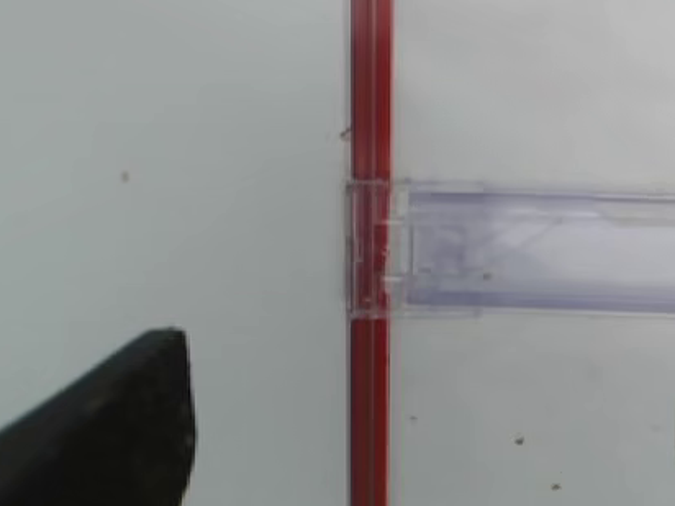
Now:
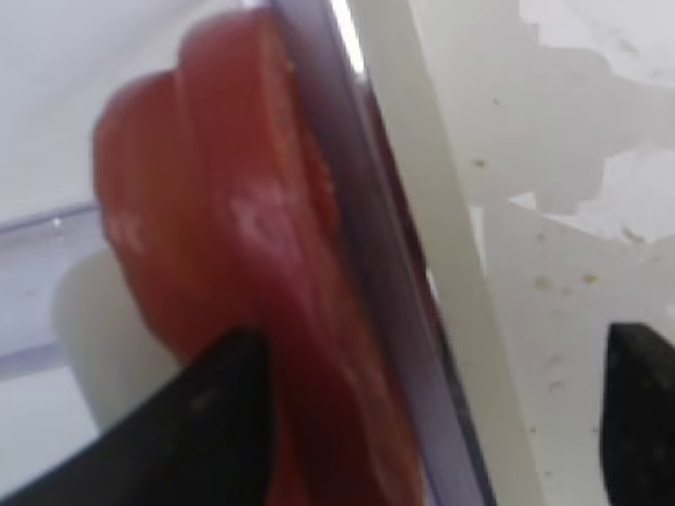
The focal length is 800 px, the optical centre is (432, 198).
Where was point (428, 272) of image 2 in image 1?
out of view
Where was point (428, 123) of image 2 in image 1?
out of view
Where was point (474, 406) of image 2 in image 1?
out of view
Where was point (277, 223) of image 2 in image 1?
out of view
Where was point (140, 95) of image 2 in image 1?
out of view
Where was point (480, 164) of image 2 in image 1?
out of view
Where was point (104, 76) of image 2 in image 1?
out of view
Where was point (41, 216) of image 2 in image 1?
out of view
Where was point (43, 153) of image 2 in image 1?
out of view
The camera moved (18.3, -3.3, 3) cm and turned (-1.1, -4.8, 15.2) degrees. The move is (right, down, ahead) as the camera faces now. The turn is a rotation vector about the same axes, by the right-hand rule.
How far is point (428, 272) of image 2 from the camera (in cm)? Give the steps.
In image 1: out of view, so can't triangulate
Depth ≈ 17.3 cm
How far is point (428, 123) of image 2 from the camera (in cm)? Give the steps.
In image 1: out of view, so can't triangulate
Depth ≈ 16.3 cm
